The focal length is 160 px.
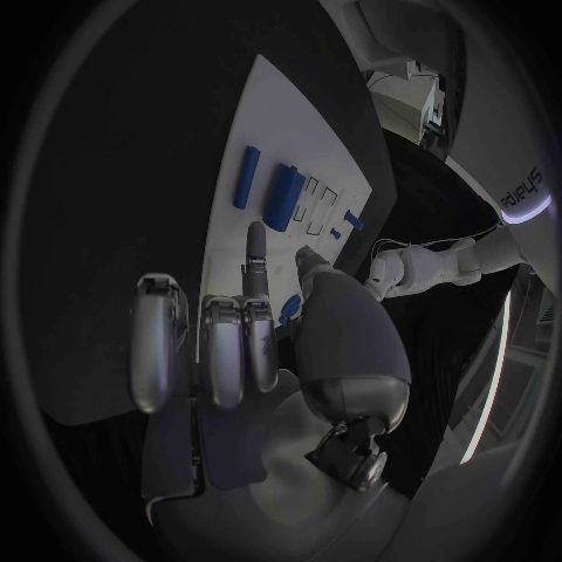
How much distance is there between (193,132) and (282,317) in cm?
36.0

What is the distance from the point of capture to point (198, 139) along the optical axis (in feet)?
0.341

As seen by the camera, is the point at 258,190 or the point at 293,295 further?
the point at 293,295

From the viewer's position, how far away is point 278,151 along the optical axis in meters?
0.154

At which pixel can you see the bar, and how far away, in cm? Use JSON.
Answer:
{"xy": [246, 175], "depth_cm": 13.5}

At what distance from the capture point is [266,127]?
130 mm

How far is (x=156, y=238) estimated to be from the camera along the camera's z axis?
12.5 centimetres

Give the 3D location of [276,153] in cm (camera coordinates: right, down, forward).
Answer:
(0.0, -11.4, 15.5)

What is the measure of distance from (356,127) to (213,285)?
0.305m

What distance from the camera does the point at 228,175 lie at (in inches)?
5.40

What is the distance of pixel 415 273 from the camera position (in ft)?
1.139

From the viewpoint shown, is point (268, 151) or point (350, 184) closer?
point (268, 151)

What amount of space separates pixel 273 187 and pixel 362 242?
1.604 feet

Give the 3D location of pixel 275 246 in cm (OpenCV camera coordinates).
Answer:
(-0.2, -4.2, 24.2)

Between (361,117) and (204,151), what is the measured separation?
10.30 inches

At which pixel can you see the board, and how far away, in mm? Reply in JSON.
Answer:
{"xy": [293, 130], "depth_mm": 148}

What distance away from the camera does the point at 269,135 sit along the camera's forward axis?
0.137 m

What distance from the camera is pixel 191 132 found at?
97mm

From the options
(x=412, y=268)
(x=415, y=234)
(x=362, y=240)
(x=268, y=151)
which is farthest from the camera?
(x=415, y=234)
